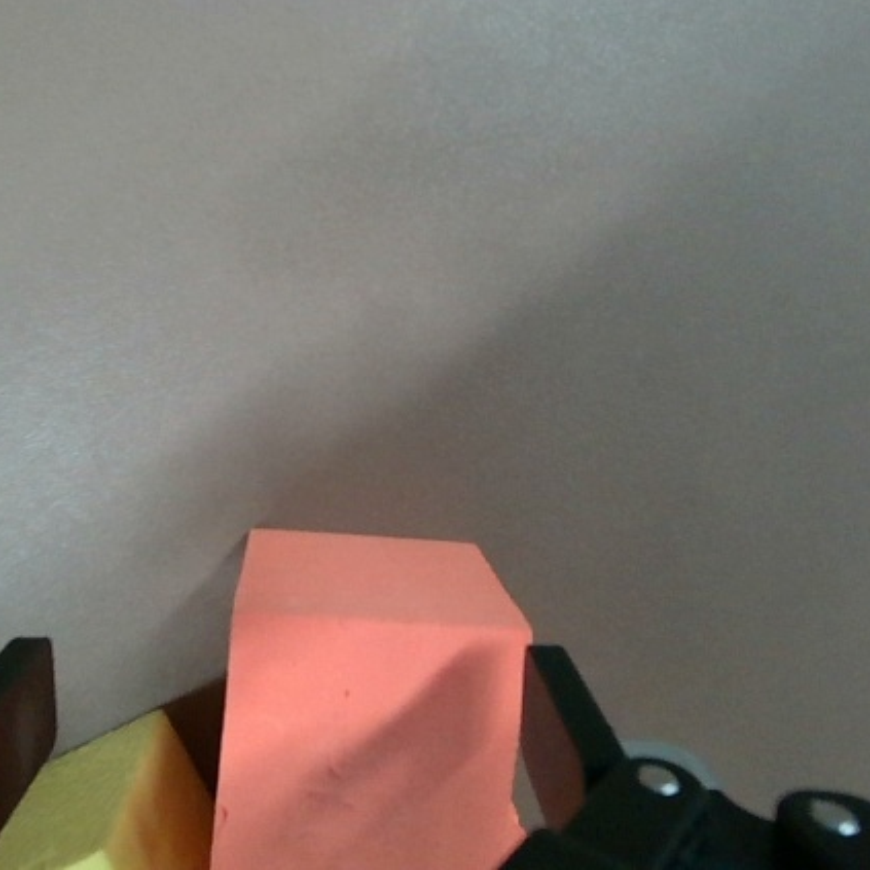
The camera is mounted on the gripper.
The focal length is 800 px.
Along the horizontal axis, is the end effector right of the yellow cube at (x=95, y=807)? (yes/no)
Yes
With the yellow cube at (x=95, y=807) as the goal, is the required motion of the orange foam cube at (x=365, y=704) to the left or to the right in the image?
Left
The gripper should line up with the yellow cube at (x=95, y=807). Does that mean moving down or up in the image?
Down
